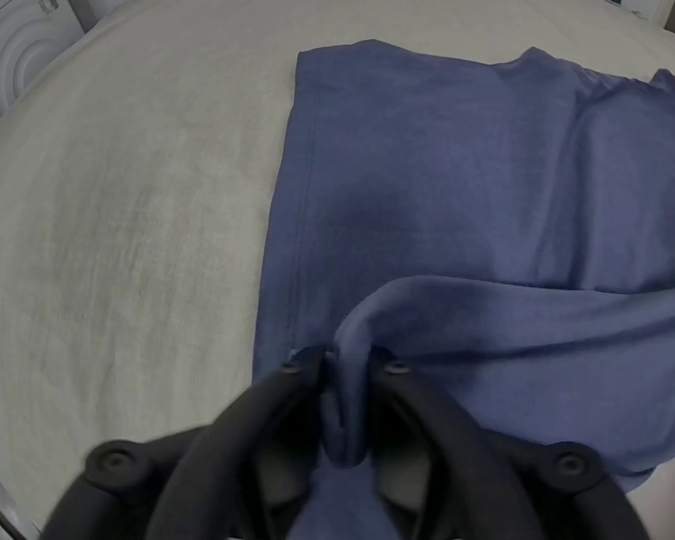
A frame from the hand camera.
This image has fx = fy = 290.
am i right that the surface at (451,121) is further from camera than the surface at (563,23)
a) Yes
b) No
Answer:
b
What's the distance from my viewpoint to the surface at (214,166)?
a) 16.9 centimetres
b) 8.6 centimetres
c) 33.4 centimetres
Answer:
a
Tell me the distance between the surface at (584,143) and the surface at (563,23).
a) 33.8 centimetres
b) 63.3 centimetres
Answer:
a
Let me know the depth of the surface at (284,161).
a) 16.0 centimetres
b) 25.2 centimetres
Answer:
a
